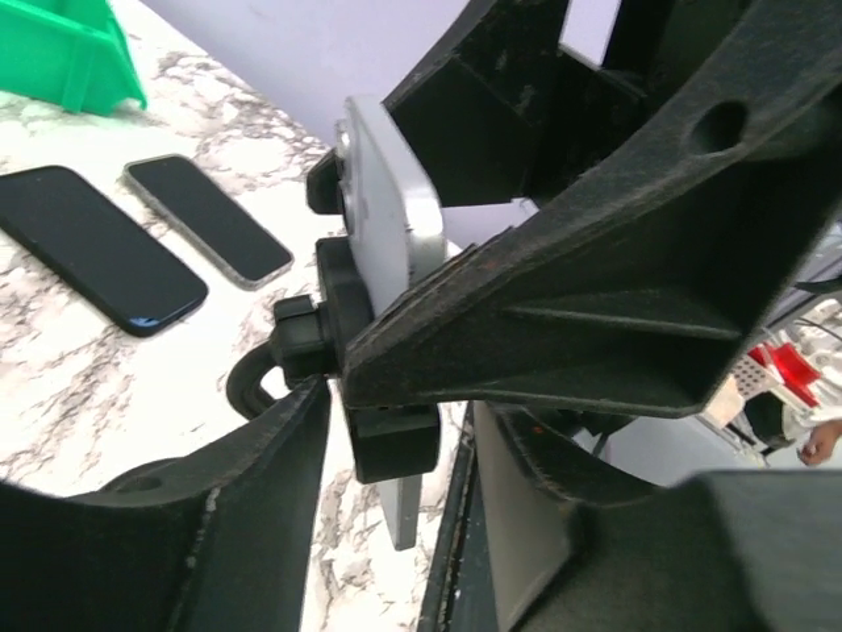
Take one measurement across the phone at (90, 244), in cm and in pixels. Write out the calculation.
True span ~ 15.3 cm
Edge pixels: (7, 175), (180, 318)
Span in the image = sqrt((180 - 7)**2 + (318 - 175)**2) = 224 px
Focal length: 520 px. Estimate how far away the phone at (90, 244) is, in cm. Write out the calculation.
Depth = focal length * true span / span in the image = 520 * 15.3 / 224 = 35.5 cm
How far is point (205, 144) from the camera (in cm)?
53.6
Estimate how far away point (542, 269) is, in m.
0.096
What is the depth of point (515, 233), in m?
0.093
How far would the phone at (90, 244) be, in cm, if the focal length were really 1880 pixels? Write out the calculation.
Depth = focal length * true span / span in the image = 1880 * 15.3 / 224 = 128.4 cm
